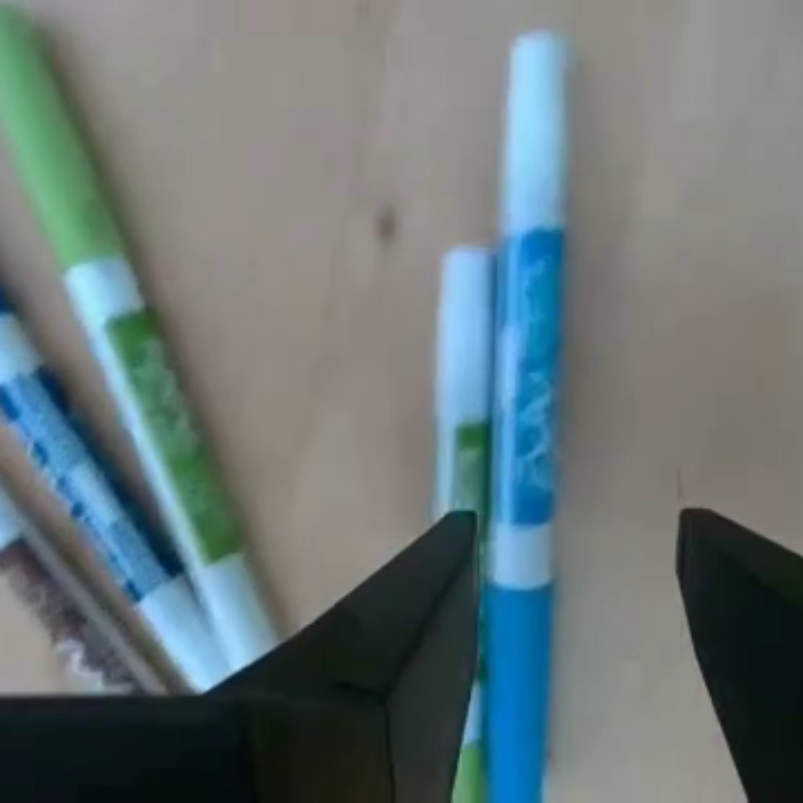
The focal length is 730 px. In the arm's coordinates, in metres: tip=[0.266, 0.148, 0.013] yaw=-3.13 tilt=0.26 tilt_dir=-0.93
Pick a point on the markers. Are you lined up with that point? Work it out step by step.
Markers: pixel (520, 402)
Spot straight below the gripper: (576, 511)
Offset right in the image ≈ -0.008 m
Offset up in the image ≈ 0.020 m
Image right, in the arm's axes = (cos(yaw), sin(yaw)) = (cos(-3.13), sin(-3.13)) = (-1.000, -0.012)
Image up, in the arm's axes = (-sin(yaw), cos(yaw)) = (0.012, -1.000)
Move = offset right × image right + offset up × image up = -0.008 × (-1.000, -0.012) + 0.020 × (0.012, -1.000) = (0.008, -0.020) m
Target = tip + move = (0.266, 0.148) + (0.008, -0.020) = (0.274, 0.128) m
Length of the move = √(0.008² + (-0.020)²) = 0.022 m
Lined up (within 0.02 m)? 0.022 ≥ 0.02, so no
